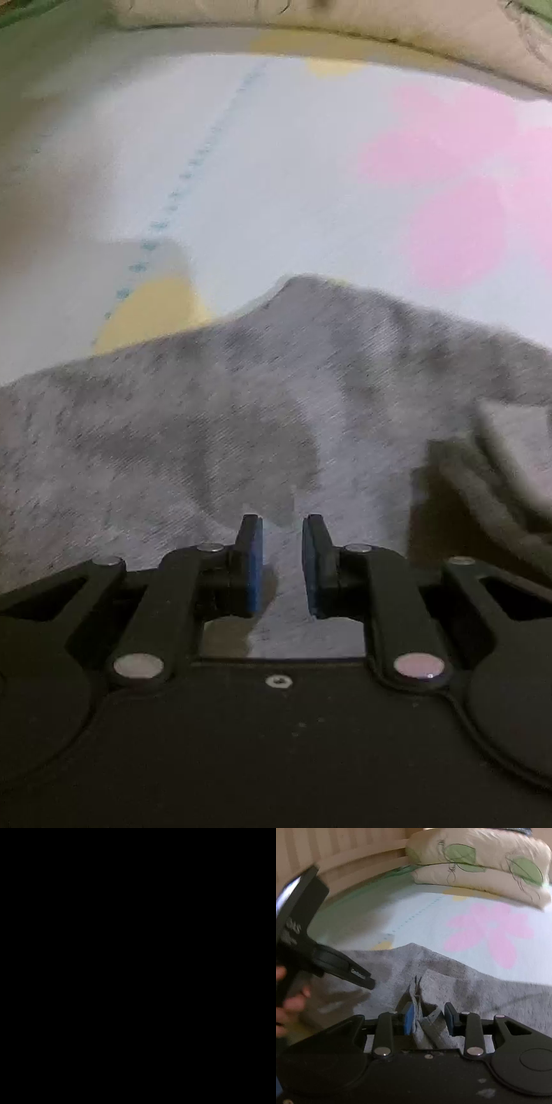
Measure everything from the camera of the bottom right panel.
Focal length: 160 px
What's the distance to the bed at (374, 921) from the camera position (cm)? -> Somewhere near 50.5 cm.
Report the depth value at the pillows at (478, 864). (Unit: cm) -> Depth: 50.6 cm.
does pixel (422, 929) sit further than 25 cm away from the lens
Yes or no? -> yes
